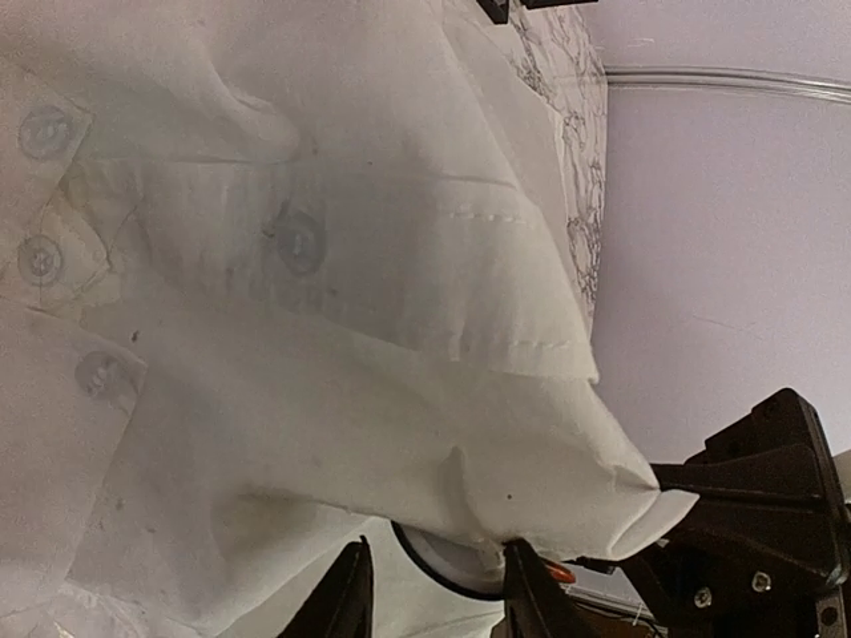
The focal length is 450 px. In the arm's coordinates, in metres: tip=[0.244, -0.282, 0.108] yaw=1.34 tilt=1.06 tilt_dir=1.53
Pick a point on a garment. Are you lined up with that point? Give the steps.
Garment: pixel (226, 411)
Where the gripper would land if lowered vertically: (224, 461)
Offset right in the picture ≈ 0.005 m
Offset up in the picture ≈ 0.017 m
Picture right, in the arm's axes = (cos(yaw), sin(yaw)) = (cos(1.34), sin(1.34)) = (0.229, 0.973)
Picture up, in the arm's axes = (-sin(yaw), cos(yaw)) = (-0.973, 0.229)
Move = offset right × picture right + offset up × picture up = 0.005 × (0.229, 0.973) + 0.017 × (-0.973, 0.229) = (-0.015, 0.009) m
New position = tip + move = (0.244, -0.282) + (-0.015, 0.009) = (0.229, -0.273) m
Length of the move = √((-0.015)² + 0.009²) = 0.017 m
Lined up (within 0.02 m)? 0.017 < 0.02, so yes
